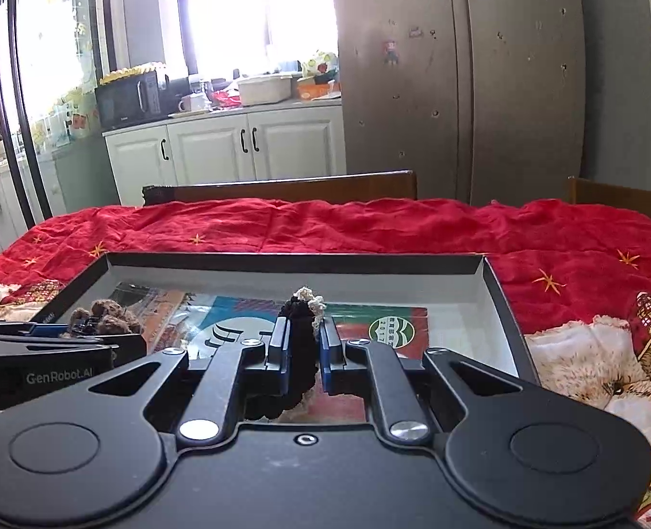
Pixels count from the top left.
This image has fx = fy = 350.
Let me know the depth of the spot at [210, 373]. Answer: 3.0 inches
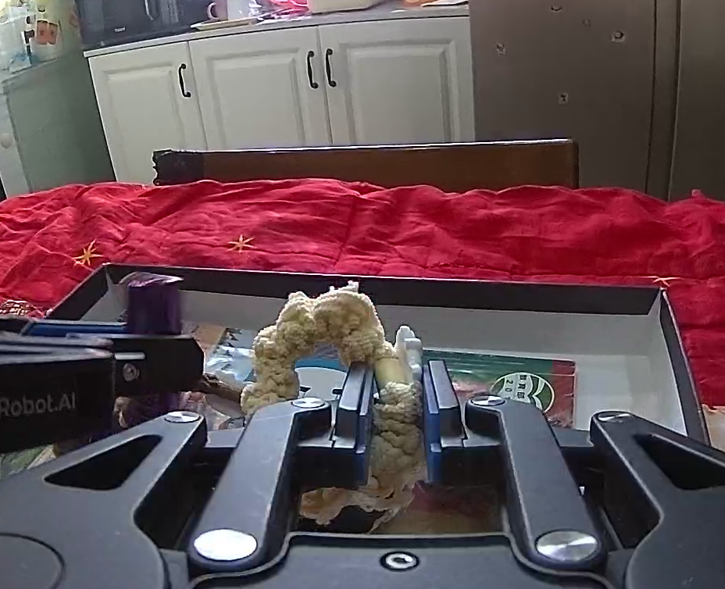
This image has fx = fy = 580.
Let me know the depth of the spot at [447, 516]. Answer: 8.1 inches
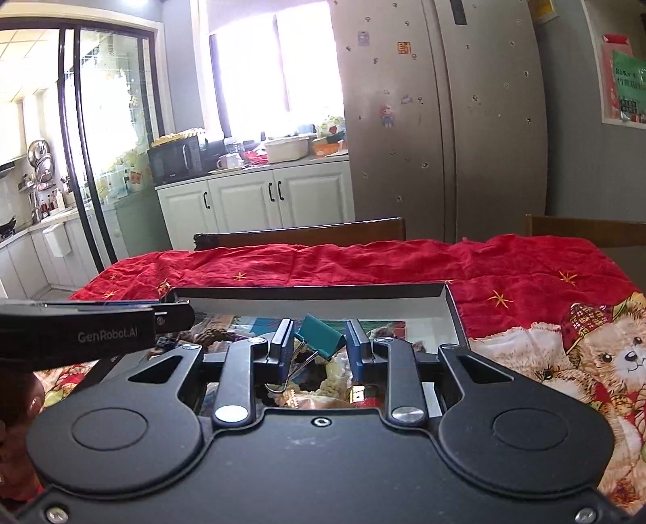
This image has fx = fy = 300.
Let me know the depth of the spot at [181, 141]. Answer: 66.4 inches
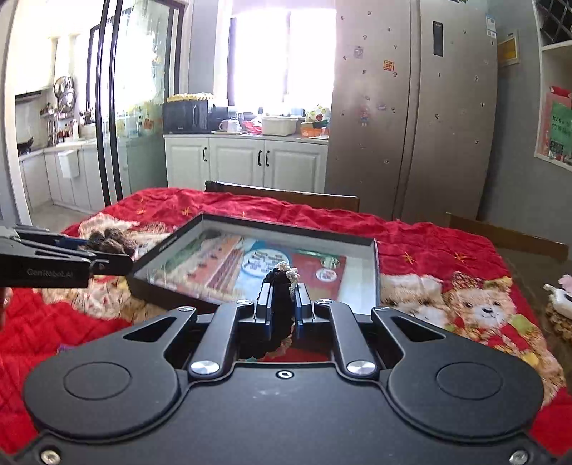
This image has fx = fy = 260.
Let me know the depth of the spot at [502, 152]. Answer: 40.5 inches
